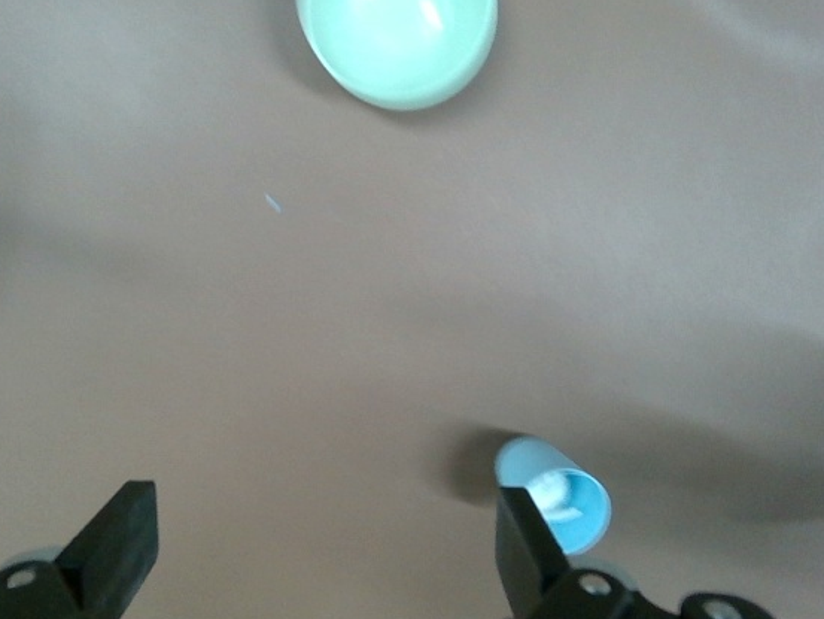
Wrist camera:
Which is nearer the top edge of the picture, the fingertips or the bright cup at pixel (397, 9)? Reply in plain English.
The bright cup at pixel (397, 9) is nearer the top of the picture than the fingertips.
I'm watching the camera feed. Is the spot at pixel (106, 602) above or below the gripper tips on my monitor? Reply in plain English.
In the image, the spot at pixel (106, 602) is below the gripper tips.
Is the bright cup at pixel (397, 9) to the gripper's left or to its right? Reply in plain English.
I'd say right.
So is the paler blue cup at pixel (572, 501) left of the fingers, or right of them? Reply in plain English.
I'd say right.
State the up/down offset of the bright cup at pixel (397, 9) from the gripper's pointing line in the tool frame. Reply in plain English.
Go 0.257 m up.
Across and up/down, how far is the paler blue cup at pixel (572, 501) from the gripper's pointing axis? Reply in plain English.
The gripper should go 0.186 m right and 0.137 m down.
